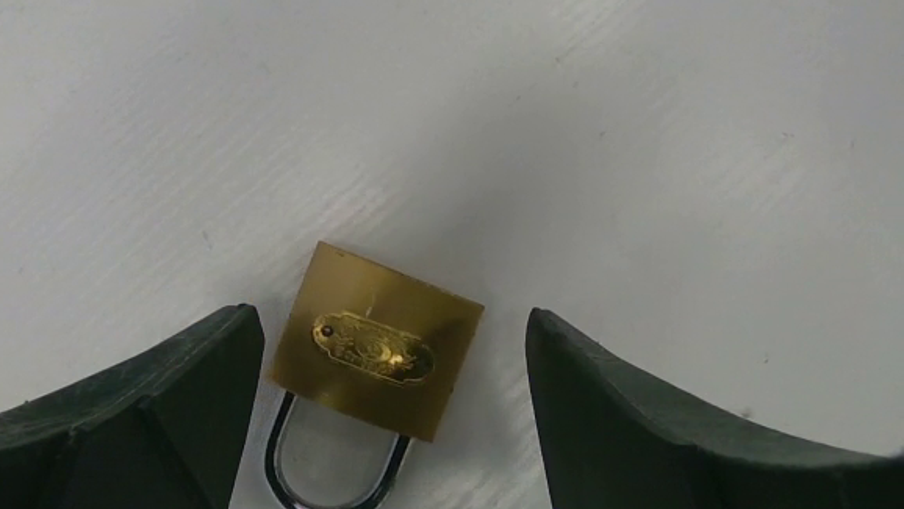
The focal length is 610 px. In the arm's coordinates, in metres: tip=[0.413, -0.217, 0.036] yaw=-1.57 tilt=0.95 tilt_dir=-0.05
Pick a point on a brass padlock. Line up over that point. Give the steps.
Brass padlock: at (374, 345)
Going straight down, the gripper lands at: (390, 314)
Error right in the image ~ -0.004 m
Error up in the image ~ -0.008 m
Image right, in the arm's axes = (cos(yaw), sin(yaw)) = (cos(-1.57), sin(-1.57)) = (0.001, -1.000)
Image up, in the arm's axes = (-sin(yaw), cos(yaw)) = (1.000, 0.001)
Move = error right * image right + error up * image up = -0.004 * (0.001, -1.000) + (-0.008) * (1.000, 0.001) = (-0.008, 0.004) m
New position = tip + move = (0.413, -0.217) + (-0.008, 0.004) = (0.405, -0.213) m
Distance to move = sqrt((-0.008)**2 + 0.004**2) = 0.009 m
Lined up already (within 0.02 m)? 0.009 < 0.02, so yes
